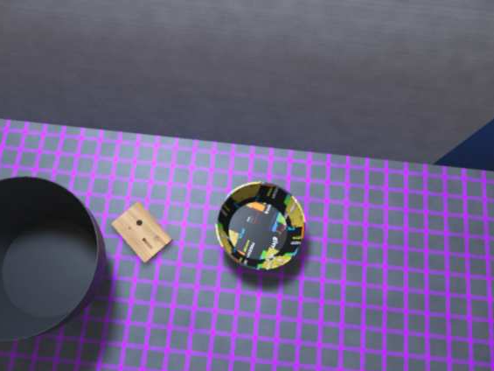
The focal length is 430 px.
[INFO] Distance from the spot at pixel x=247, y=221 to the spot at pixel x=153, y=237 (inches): 6.5
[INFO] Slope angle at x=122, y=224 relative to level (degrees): 0
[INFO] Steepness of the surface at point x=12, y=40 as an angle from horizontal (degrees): 90
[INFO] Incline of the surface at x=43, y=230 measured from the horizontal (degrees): 0
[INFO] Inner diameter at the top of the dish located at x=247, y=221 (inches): 5.5
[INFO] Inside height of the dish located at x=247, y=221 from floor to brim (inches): 1.8
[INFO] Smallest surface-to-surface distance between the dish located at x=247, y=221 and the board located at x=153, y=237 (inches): 3.3
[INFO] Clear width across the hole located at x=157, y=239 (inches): 0.4
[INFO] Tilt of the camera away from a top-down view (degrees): 19
